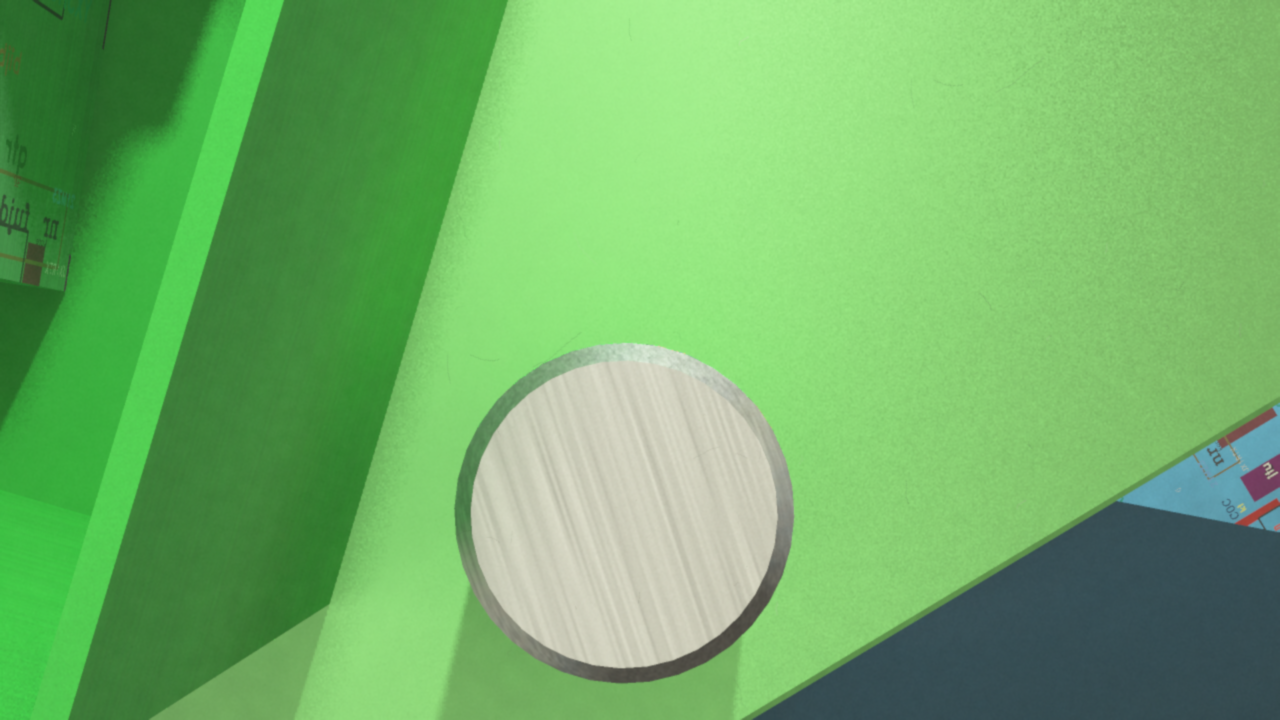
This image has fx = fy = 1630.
Prompt: How much greater is the camera distance to point 778,148 than to point 544,625? [cm]
Response: 11.4

Prompt: Which one's further back, point 205,574 or the can near 624,513?
Response: can near 624,513

Prompt: depth of point 110,42
[cm]
Response: 46.1

Prompt: From where this photo was taken, how far away is point 237,652? [cm]
Response: 35.0

Prompt: What's the range from the camera to point 805,512? [cm]
Response: 46.1

Prompt: Give an estimate of the distance between point 317,513 and the can near 624,513. [cm]
Response: 8.9

Prompt: how far point 110,42 from point 237,652
[cm]
Response: 19.9

Prompt: I need to know: is point 317,513 over 81 centimeters from the camera? Answer yes or no.
Response: No.

